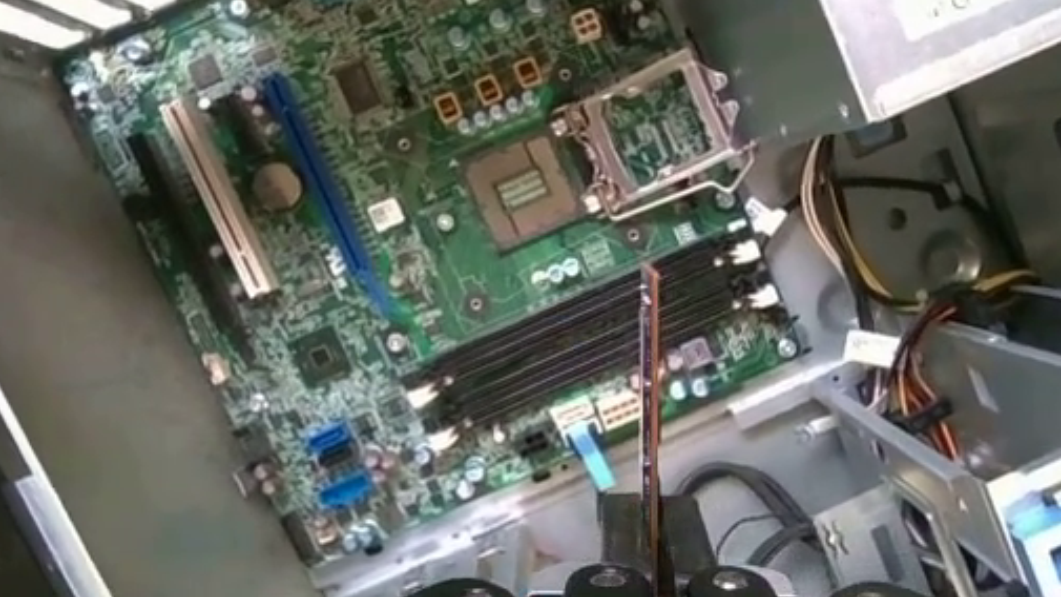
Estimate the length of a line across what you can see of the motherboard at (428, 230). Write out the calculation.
Physical size ≈ 24.9 cm
Edges: (190, 335), (726, 101)
Size in the image = √((726 − 190)² + (335 − 101)²) = 585 px
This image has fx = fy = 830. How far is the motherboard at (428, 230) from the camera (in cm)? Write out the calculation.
Depth = focal length × physical size ÷ size in the image = 830 × 24.9 ÷ 585 = 35.3 cm
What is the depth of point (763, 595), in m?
0.12
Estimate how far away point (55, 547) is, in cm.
21.2
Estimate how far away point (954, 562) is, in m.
0.29
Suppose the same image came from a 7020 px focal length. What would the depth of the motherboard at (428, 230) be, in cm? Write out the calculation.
Depth = focal length × physical size ÷ size in the image = 7020 × 24.9 ÷ 585 = 298.8 cm
